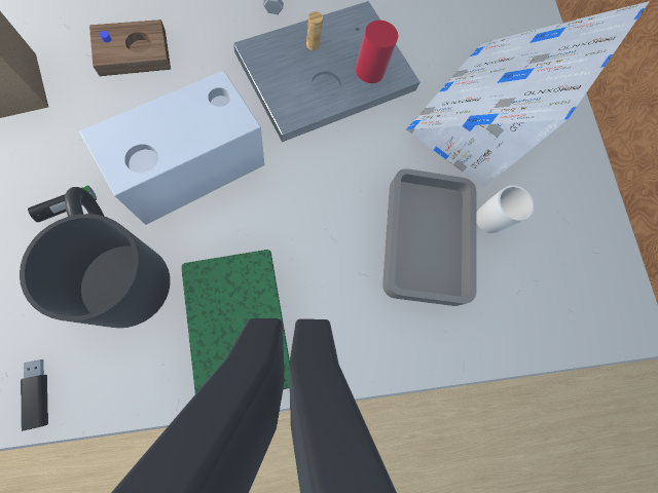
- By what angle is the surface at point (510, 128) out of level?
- 90 degrees
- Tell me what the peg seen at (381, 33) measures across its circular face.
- 3.2 cm
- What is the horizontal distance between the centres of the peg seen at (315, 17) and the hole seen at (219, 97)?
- 13.7 cm
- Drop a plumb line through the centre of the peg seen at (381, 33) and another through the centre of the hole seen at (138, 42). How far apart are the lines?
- 23.5 cm
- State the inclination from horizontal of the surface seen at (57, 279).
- 90 degrees
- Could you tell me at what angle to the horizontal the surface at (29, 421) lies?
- 1 degree
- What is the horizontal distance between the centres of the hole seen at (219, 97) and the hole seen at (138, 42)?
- 13.3 cm
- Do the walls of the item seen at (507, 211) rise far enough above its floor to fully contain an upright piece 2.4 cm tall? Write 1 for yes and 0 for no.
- 1
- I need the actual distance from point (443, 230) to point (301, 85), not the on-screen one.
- 20.5 cm
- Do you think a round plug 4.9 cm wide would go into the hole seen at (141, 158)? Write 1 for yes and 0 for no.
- 0
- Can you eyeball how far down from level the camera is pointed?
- 73 degrees
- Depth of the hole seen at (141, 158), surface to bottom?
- 0.8 cm
